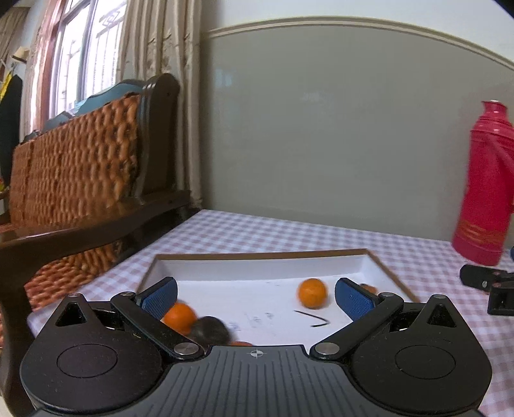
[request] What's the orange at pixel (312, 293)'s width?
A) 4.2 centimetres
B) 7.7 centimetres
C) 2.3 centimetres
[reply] A
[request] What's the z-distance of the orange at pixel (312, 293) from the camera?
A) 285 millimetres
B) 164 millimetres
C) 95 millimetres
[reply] A
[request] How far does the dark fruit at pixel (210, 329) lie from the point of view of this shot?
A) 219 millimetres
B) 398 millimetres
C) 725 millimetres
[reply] A
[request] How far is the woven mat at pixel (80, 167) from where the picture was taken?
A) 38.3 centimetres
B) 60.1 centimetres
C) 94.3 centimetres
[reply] B
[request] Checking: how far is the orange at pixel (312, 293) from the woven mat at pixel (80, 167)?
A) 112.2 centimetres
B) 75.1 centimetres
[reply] B
